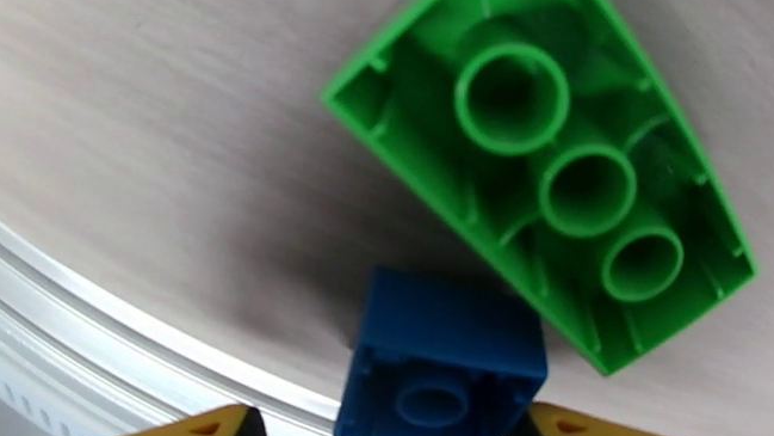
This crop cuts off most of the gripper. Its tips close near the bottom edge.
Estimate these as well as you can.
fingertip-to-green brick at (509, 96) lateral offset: 1.2 centimeters to the right
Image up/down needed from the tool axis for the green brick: up
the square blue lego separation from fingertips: 2.7 centimeters
